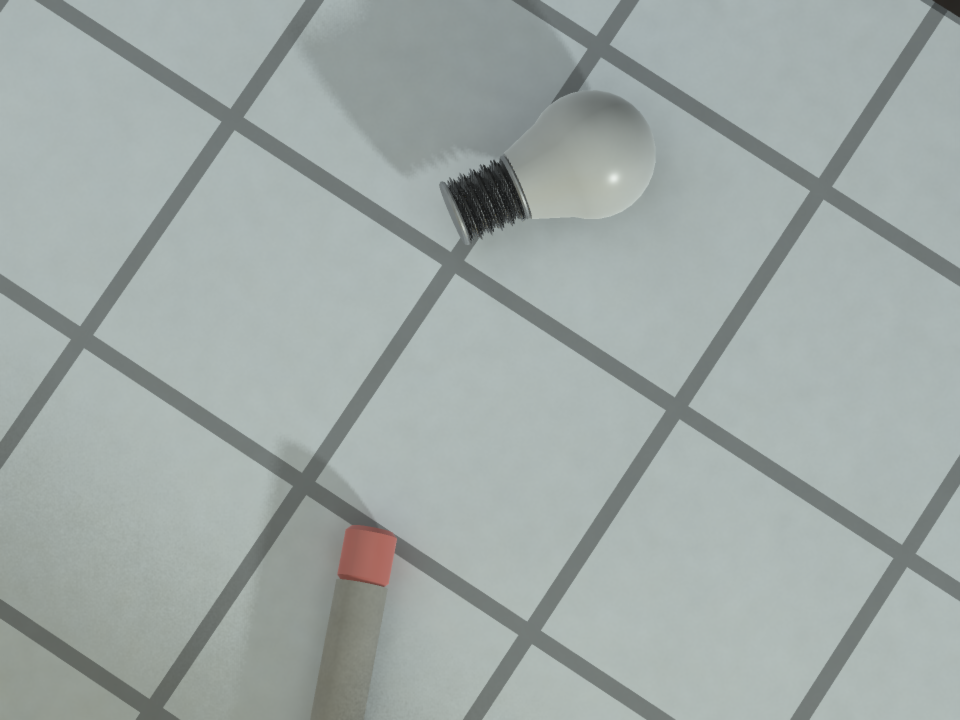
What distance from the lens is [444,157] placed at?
2.004ft

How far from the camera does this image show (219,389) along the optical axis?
60.3 cm

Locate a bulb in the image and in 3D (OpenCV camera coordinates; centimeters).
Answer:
(560, 167), at (1.6, -3.7, 58.7)

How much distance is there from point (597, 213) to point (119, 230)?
9.6cm

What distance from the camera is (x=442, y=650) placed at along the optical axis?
595mm

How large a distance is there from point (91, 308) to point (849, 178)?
0.503 ft

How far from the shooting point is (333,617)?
588 mm

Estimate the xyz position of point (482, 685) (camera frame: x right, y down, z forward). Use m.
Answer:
(0.000, 0.063, 0.594)

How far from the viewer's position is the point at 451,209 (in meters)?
0.59

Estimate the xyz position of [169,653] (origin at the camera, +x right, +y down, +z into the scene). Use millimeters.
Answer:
(-61, 57, 595)

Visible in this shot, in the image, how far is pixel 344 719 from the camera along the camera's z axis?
1.913ft

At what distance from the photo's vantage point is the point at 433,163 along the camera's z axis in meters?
0.61

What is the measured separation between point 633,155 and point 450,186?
0.04 meters

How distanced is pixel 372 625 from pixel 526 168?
93 millimetres

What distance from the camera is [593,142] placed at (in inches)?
23.05
